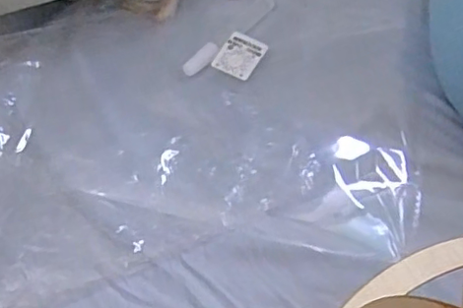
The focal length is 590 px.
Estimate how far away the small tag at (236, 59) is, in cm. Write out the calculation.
Edges: (252, 38), (229, 75)
True span: about 3.3 cm
Span in pixels = sqrt((252 - 229)^2 + (75 - 38)^2) = 44 px
Distance from the camera = focal length * true span / span in pixels = 590 * 3.3 / 44 = 44.2 cm
